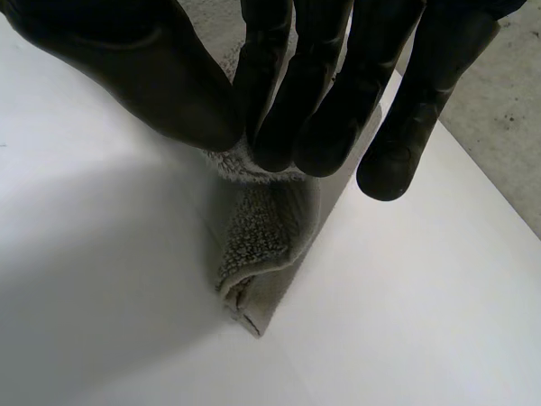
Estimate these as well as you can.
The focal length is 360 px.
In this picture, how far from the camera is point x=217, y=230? I'd estimate 17.2 cm.
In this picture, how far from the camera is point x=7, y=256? I'd estimate 11.8 cm.
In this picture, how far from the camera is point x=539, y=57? I'd estimate 49.4 cm.
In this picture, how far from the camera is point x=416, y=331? I'd estimate 21.9 cm.
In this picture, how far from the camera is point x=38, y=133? I'd estimate 15.1 cm.
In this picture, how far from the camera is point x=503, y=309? I'd estimate 31.2 cm.
